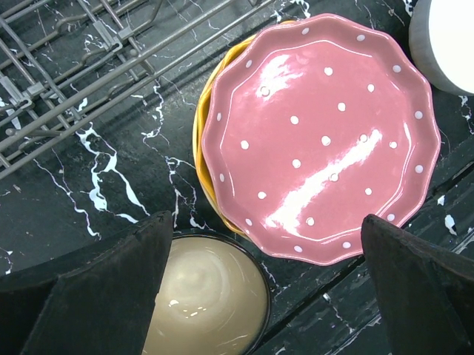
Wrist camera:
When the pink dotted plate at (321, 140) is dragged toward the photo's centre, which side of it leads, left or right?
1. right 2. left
2
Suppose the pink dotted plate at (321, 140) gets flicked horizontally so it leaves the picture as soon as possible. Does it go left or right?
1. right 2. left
1
